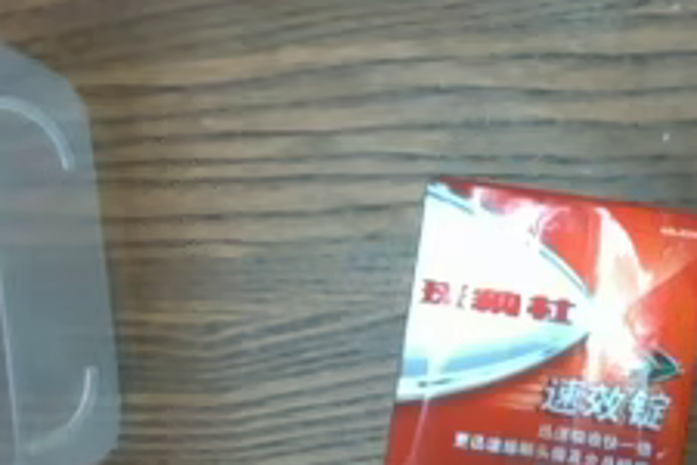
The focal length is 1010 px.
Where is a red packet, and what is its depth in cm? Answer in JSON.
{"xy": [559, 277], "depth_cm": 23.7}
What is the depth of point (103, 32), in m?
0.281
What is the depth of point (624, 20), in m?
0.267
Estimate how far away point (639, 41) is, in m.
0.266
